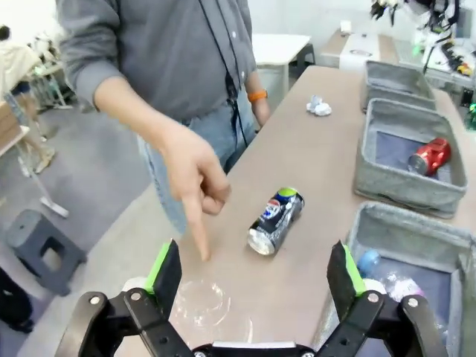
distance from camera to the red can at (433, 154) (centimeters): 46.1
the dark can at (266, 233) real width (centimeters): 4.8
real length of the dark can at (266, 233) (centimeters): 12.0
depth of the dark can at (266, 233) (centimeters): 39.7
